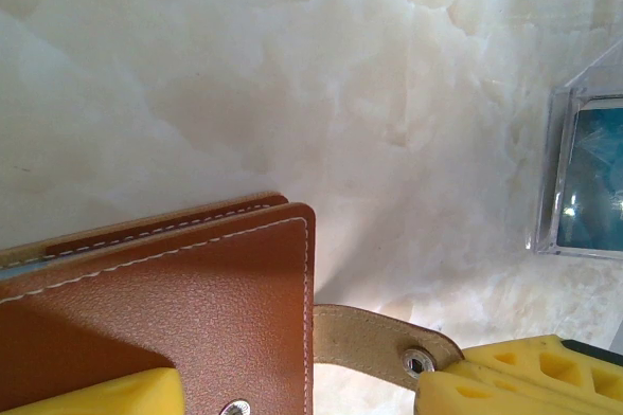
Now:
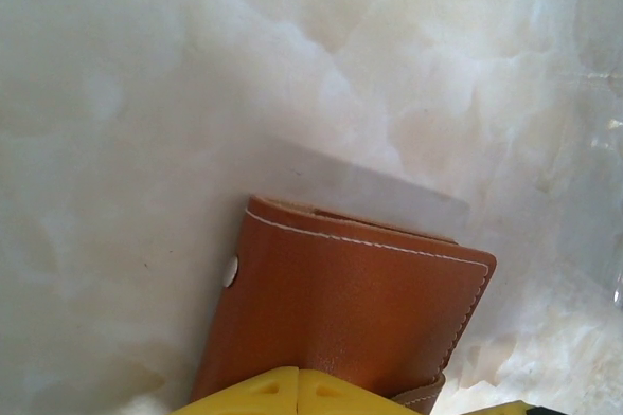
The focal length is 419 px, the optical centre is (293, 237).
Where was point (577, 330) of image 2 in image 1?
[487, 280]
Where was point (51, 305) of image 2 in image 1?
out of view
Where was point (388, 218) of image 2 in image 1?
[186, 203]
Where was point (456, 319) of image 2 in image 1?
[291, 301]
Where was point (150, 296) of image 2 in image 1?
out of view
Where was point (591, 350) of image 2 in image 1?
[509, 296]
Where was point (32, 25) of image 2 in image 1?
out of view
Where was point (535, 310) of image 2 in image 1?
[427, 269]
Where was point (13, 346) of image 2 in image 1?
out of view
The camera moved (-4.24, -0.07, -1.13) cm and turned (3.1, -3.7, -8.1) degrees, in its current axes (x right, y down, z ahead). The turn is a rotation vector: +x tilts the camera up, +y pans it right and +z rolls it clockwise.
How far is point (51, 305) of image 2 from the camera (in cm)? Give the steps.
Match in image 1: out of view, so can't triangulate
Depth: about 7.2 cm
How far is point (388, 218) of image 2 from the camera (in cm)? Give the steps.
Match in image 1: (186, 203)
Lens distortion: small
Without the rotation = (186, 203) rotated by (-3.1, 3.7, 8.1) degrees = (219, 213)
Shift in x = 219 - 388 = -169 px
Pixels from centre = 219 - 293 = -74 px
Depth = (focal length * move right - pixels from centre * move ahead) / shift = (419 * (-4.24) - (-74) * (-1.13)) / (-169) = (-1776.56 - 83.62) / (-169) = -1860.18 / (-169) = 11.0 cm
